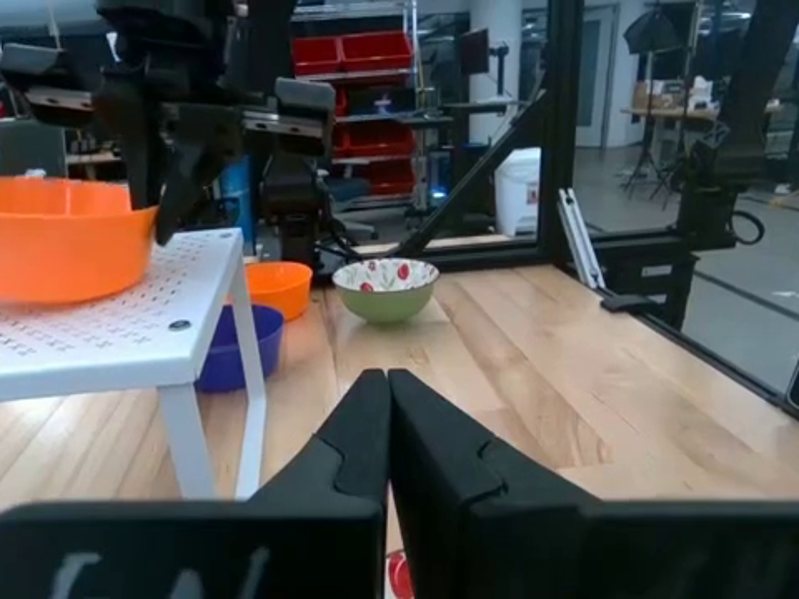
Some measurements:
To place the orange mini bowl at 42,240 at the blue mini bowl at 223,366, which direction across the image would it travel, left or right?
right
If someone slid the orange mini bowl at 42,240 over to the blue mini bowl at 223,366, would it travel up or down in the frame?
down
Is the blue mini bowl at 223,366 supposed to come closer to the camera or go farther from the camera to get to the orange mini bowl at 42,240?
closer
